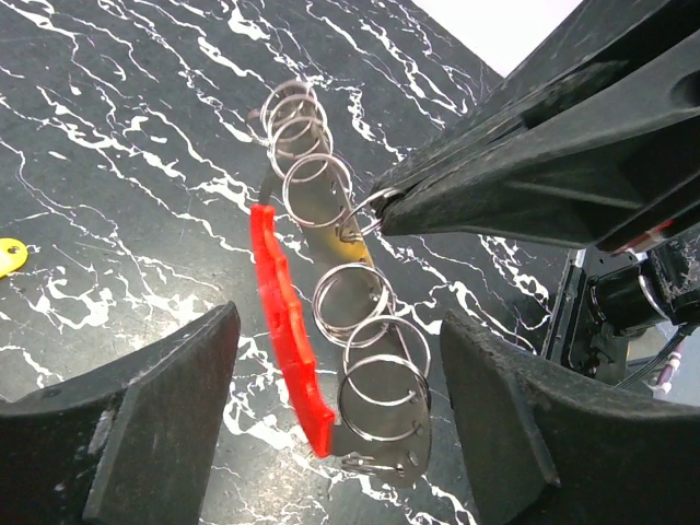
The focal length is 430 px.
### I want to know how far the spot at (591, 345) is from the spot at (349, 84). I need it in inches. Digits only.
14.1

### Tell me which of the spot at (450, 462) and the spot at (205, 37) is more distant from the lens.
spot at (205, 37)

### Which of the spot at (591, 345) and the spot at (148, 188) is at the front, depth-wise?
spot at (148, 188)

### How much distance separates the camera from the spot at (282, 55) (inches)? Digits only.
16.4

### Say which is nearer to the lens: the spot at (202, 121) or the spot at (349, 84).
spot at (202, 121)

